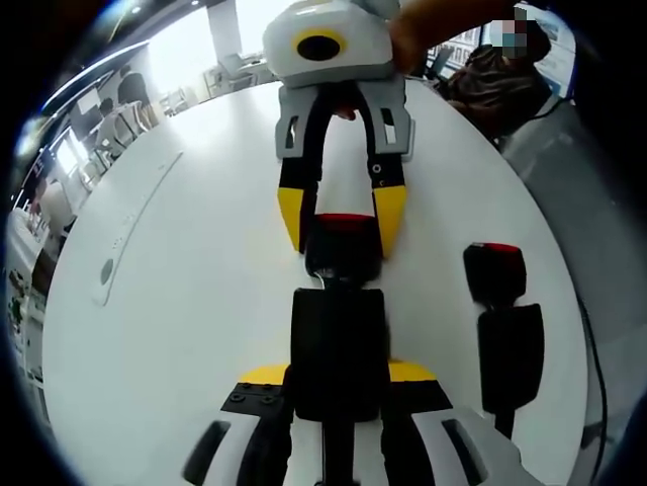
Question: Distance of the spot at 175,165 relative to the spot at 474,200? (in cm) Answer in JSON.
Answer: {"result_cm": 42.0}

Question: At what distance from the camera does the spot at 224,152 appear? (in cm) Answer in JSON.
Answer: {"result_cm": 24.8}

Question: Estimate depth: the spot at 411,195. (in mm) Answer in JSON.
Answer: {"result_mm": 185}

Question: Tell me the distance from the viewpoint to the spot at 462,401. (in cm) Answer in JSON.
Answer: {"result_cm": 9.8}

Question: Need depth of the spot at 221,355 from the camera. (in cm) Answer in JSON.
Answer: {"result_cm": 12.1}

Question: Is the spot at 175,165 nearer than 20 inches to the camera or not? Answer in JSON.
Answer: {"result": true}

